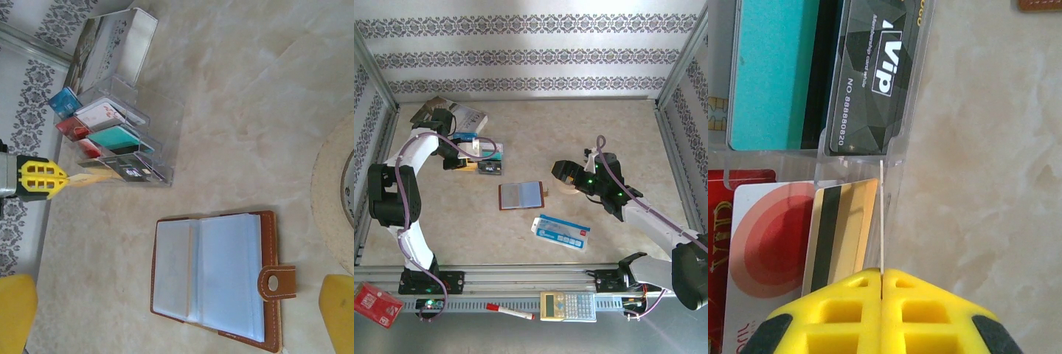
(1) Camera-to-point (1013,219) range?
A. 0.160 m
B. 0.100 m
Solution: A. 0.160 m
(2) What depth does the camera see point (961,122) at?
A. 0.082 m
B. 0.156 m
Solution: B. 0.156 m
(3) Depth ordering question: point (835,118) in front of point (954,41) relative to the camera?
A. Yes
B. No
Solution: A. Yes
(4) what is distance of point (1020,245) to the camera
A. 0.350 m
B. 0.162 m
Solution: B. 0.162 m
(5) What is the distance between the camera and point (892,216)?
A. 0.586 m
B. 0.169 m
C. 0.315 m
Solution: B. 0.169 m
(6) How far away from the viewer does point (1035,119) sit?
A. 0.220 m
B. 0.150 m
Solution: B. 0.150 m
